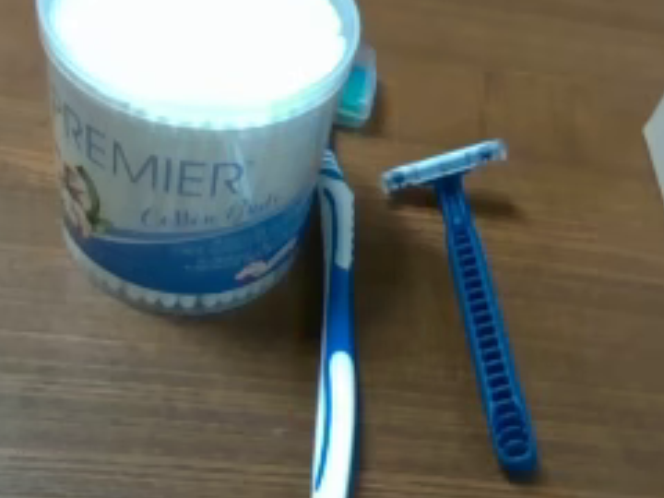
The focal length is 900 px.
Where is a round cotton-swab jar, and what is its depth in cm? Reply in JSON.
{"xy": [195, 12], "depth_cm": 22.2}
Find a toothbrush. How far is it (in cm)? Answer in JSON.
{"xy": [336, 424], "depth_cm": 23.3}
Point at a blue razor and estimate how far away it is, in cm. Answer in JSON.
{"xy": [438, 172], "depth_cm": 29.7}
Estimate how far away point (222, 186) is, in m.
0.221
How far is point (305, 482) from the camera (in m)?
0.234
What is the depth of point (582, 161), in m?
0.338
